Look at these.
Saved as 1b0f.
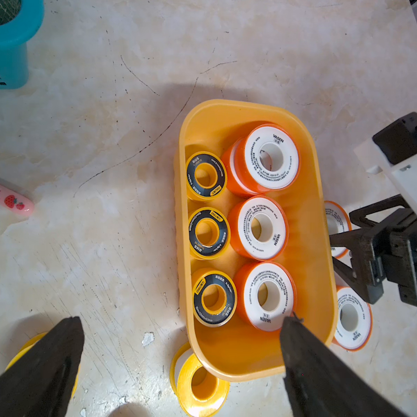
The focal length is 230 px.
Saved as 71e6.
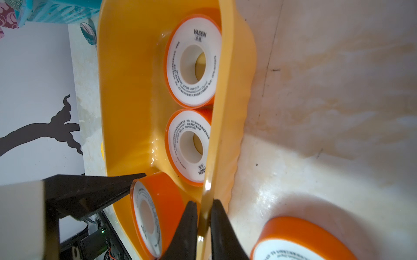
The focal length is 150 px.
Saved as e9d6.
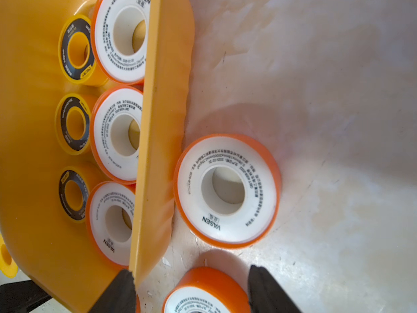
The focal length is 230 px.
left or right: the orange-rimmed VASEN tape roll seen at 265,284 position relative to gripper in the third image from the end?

right

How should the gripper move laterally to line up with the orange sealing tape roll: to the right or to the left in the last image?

left

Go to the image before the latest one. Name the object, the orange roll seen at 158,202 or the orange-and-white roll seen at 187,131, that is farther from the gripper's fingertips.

the orange-and-white roll

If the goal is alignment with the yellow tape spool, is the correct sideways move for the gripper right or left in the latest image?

left

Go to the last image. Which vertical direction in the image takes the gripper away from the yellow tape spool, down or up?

down

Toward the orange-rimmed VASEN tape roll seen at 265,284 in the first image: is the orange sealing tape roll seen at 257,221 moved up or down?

down

